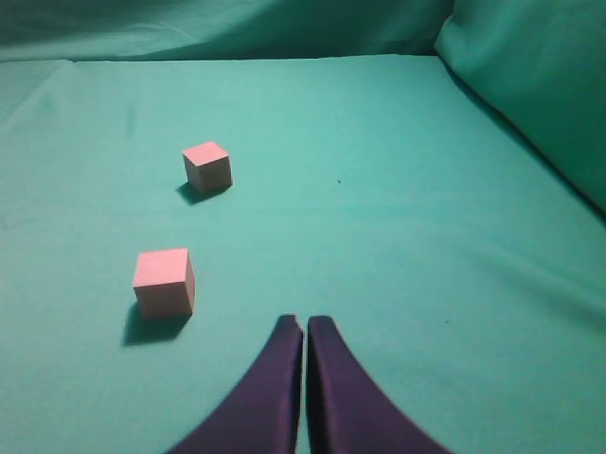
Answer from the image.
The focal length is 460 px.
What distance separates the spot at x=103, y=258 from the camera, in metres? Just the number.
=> 0.336
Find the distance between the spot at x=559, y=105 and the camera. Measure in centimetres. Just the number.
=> 40.6
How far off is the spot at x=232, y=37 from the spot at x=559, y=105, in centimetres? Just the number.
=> 46.1
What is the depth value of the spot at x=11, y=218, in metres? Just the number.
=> 0.377
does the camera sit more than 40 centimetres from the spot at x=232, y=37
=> yep
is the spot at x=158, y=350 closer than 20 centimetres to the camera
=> nope
